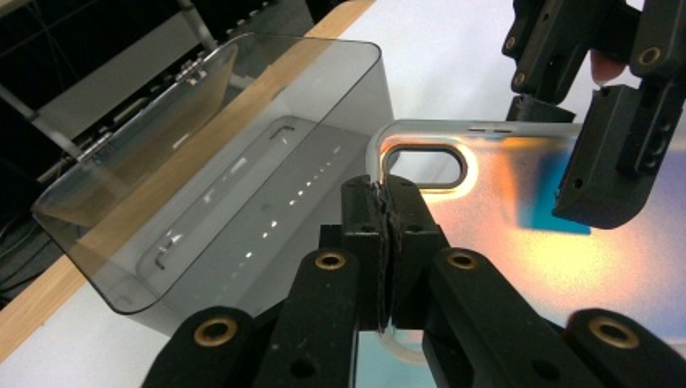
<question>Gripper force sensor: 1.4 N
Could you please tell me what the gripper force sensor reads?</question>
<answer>1.4 N</answer>
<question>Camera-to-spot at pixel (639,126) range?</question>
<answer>8.5 cm</answer>
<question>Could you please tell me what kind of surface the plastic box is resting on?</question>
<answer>A white tabletop with a wooden edge.</answer>
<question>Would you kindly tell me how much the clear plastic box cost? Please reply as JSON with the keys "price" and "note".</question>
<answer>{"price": null, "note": "The price can't be told from the photo."}</answer>
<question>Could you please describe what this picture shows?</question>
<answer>Black robotic gripper fingers hold the edge of a shiny, translucent panel with an oval cutout, next to a smoky clear plastic box, while another black gripper is at the upper right.</answer>
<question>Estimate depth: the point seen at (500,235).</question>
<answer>10.7 cm</answer>
